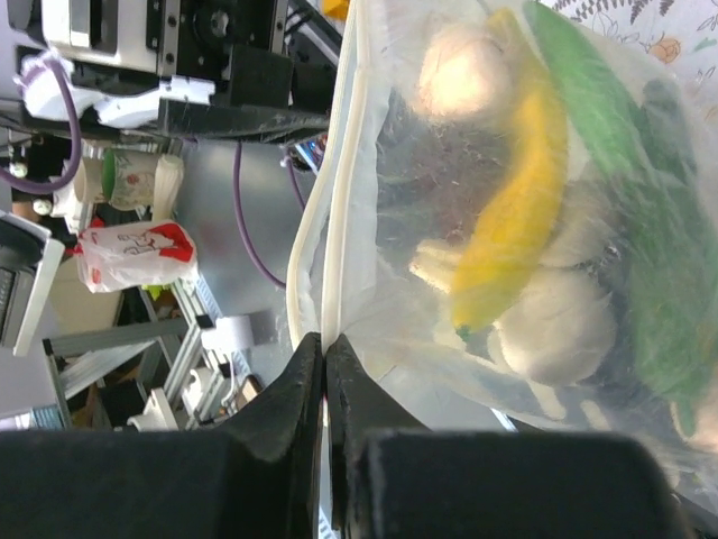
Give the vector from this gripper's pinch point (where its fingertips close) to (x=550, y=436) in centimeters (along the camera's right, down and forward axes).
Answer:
(2.4, -0.8, -11.4)

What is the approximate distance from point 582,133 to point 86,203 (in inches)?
37.46

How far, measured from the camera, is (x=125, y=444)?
0.106 feet

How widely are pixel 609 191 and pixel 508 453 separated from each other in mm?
274

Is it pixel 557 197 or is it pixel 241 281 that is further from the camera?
pixel 241 281

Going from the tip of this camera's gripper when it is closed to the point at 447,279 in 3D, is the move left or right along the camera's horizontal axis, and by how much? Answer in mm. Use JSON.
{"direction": "right", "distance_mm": 51}

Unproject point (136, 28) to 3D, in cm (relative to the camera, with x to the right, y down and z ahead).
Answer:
(-12.3, -13.2, 25.8)

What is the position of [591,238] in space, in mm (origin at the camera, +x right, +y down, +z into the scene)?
(121, -16, 261)

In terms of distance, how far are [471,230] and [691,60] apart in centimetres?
23.3

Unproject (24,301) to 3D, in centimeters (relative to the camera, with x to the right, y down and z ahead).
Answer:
(-48.5, 4.6, 66.6)

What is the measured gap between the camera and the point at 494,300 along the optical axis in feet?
0.780

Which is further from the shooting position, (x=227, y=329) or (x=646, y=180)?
(x=227, y=329)

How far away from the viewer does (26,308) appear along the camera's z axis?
2.231 feet

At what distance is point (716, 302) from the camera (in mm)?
294

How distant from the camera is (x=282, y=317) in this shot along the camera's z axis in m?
0.701

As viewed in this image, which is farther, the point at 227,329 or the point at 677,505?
the point at 227,329

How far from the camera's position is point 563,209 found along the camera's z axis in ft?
0.840

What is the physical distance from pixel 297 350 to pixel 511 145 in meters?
0.184

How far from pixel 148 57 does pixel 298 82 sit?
0.282 m

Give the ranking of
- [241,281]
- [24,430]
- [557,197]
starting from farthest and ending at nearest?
[241,281], [557,197], [24,430]

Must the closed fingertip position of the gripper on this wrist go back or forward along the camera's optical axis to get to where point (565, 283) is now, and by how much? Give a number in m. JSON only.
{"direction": "forward", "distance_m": 0.103}

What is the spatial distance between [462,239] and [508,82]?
0.091 meters

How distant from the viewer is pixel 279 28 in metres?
0.331

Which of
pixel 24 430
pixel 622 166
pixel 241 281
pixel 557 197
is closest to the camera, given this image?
pixel 24 430

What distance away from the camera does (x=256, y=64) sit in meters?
0.314

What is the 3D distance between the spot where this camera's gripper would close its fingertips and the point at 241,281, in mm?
652

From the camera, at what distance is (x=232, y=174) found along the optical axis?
0.768m
